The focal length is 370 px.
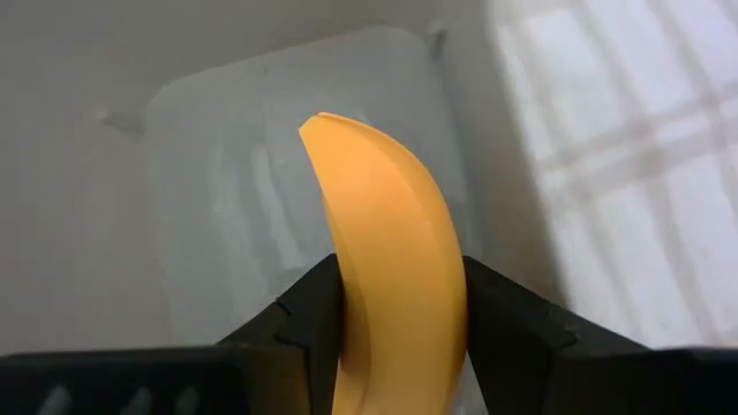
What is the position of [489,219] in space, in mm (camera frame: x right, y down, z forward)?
(40, 3, 128)

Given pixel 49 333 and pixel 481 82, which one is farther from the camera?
pixel 49 333

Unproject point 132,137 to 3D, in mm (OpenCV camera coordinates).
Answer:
(-95, -29, 146)

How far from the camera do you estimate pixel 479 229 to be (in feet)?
0.422

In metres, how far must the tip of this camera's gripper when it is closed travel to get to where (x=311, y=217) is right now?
0.045

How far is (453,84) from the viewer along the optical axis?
0.427 ft

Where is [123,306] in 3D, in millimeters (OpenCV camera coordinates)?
(-97, 37, 144)

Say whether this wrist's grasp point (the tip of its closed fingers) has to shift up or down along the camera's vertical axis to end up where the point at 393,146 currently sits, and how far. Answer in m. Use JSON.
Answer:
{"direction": "up", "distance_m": 0.035}

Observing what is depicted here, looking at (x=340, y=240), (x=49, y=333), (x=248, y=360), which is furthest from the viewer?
(x=49, y=333)

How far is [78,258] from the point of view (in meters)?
0.149

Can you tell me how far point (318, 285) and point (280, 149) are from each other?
0.071 m

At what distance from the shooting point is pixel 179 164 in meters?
0.142

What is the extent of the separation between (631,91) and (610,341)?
3.51 inches

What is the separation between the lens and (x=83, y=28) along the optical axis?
154mm

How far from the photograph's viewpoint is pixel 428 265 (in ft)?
0.262

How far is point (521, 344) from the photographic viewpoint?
69 millimetres

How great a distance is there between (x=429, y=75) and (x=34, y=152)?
0.537ft

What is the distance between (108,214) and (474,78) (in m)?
0.148

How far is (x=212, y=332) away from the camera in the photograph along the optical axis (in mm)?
137

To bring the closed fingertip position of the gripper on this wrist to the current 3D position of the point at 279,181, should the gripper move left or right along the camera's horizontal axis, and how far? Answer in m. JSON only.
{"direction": "left", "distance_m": 0.044}

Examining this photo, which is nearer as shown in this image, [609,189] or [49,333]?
[609,189]

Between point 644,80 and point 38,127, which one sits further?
point 38,127

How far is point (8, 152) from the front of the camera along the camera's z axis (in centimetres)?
15.4

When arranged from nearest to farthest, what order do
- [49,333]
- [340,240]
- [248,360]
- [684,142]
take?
[248,360] → [340,240] → [684,142] → [49,333]

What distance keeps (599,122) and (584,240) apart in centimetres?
3.7

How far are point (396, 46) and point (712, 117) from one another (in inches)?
4.02

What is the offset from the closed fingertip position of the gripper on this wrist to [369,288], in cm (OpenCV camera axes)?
(-1.1, -0.3, -2.9)
